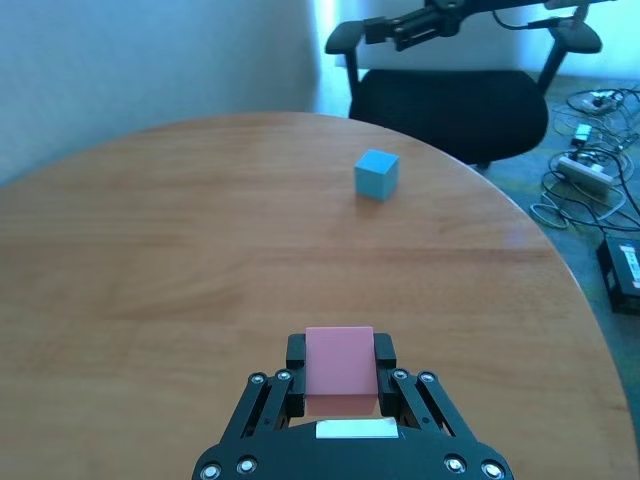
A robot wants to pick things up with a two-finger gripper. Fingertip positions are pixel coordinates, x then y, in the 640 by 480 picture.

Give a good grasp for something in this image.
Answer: [[351, 175], [403, 190]]

